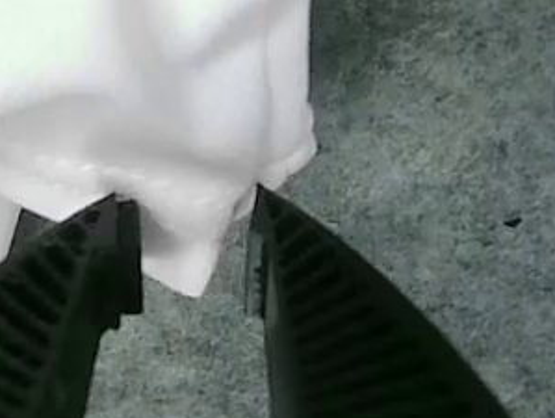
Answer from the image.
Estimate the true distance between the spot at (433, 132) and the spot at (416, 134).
0.3 cm

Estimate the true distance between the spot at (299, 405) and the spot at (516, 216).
9.3 cm

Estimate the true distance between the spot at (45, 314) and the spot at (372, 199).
8.0 cm

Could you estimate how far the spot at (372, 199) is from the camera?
16.8 cm

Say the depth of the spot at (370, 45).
15.1 cm

